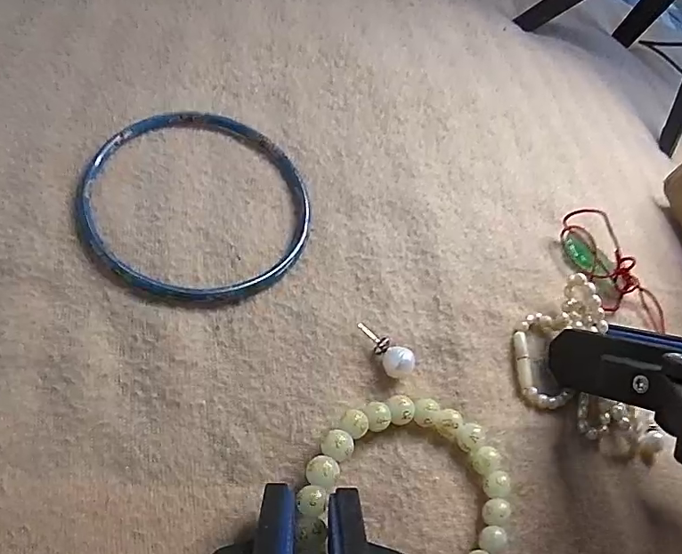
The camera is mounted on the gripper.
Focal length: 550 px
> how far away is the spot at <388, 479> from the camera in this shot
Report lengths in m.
0.133 meters
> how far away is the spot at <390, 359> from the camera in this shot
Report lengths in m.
0.146 meters
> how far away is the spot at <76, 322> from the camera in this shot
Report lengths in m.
0.128 meters
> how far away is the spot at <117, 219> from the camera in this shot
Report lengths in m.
0.148 meters
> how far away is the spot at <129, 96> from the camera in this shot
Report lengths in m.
0.175 meters
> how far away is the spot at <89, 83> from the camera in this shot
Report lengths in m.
0.173 meters
